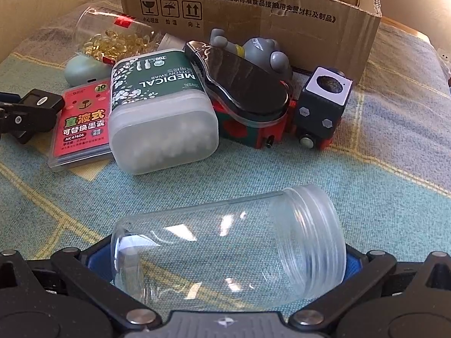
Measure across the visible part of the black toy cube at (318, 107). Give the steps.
Actual span ≈ 2.8 cm
Endpoints: (298, 98), (341, 117)
Span in pixels = √((341 − 298)² + (117 − 98)²) = 47 px
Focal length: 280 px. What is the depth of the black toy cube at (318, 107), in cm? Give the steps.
Distance = focal length × actual span / span in pixels = 280 × 2.8 / 47 = 16.7 cm
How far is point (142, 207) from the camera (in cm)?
16.4
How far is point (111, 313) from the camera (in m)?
0.057
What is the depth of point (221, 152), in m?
0.189
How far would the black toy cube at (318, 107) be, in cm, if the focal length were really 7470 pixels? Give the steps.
Distance = focal length × actual span / span in pixels = 7470 × 2.8 / 47 = 445.0 cm
